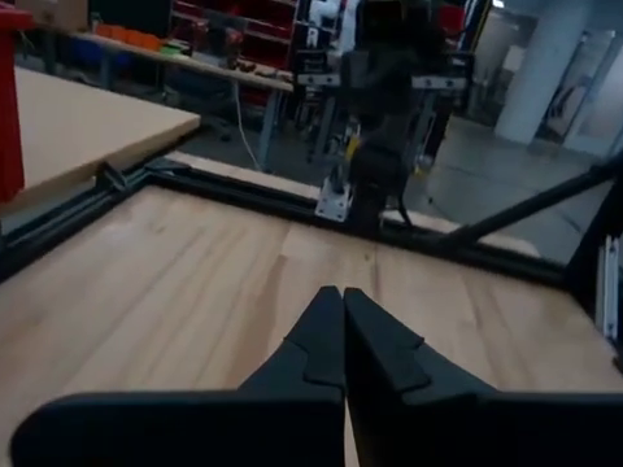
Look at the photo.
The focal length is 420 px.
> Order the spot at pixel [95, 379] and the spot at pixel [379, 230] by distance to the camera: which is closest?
The spot at pixel [95, 379]
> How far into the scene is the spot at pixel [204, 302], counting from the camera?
Approximately 0.469 m
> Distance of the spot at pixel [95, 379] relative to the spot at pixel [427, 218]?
Approximately 0.651 m
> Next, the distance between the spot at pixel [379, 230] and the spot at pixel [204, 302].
Approximately 0.334 m
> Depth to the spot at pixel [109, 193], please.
Approximately 0.629 m
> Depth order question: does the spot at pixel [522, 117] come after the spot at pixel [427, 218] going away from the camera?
Yes
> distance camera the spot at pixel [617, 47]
Approximately 4.551 m
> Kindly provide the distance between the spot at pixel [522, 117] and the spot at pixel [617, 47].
Approximately 1.140 m
